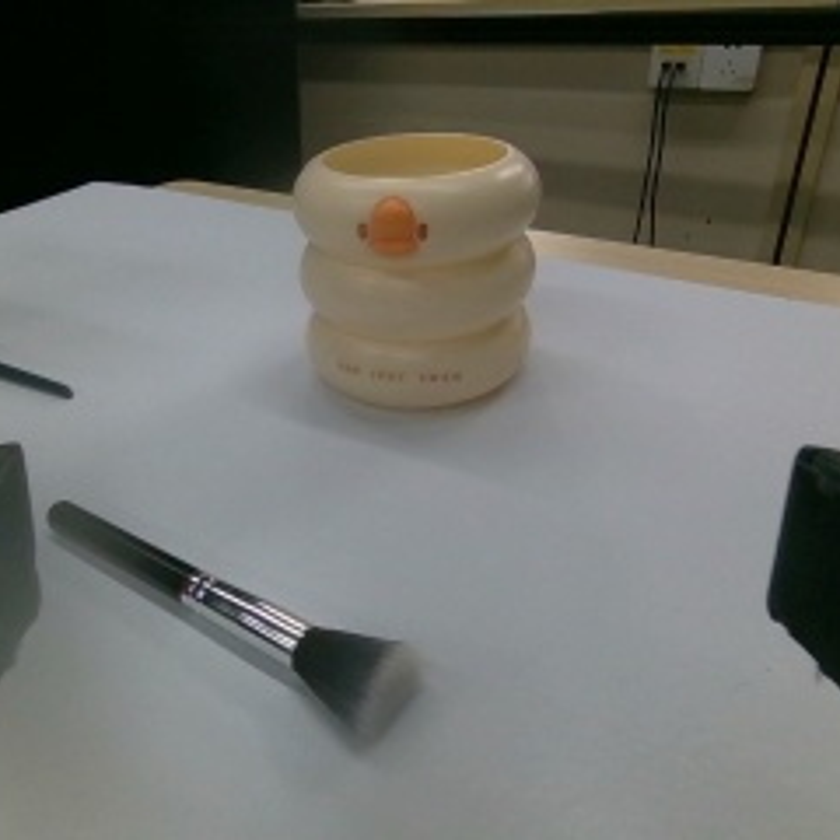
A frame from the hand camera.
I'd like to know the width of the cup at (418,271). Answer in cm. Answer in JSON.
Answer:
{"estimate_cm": 9.6}
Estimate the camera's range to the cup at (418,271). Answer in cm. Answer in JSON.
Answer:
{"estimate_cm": 29.2}
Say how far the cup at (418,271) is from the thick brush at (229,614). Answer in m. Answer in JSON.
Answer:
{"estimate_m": 0.147}
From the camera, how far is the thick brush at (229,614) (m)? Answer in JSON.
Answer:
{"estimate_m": 0.224}
